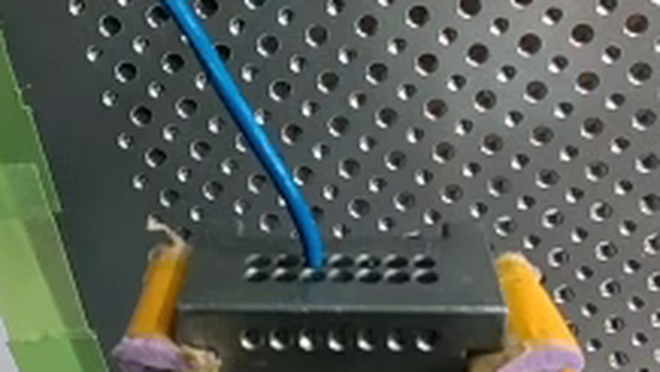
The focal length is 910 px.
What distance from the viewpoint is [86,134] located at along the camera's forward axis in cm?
38.3

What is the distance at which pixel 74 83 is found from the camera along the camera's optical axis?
37.2 centimetres

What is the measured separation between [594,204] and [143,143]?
192 millimetres

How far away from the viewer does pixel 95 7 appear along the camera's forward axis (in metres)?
0.35

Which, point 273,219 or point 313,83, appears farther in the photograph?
point 273,219

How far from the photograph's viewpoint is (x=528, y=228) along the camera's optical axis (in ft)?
1.28

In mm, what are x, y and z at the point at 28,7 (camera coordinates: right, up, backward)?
(-119, 70, -357)

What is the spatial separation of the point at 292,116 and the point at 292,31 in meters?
0.04

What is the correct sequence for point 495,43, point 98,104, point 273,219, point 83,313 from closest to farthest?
point 495,43
point 98,104
point 273,219
point 83,313

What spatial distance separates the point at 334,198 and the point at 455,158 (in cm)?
5.4

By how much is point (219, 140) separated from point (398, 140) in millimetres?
75

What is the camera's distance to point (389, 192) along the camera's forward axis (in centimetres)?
38.7

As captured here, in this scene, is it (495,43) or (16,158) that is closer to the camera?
(495,43)

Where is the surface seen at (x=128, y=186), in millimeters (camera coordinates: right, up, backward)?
(-87, 0, -394)

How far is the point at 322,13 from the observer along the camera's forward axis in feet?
1.15

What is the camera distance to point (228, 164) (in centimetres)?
38.9

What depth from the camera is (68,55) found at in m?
0.37
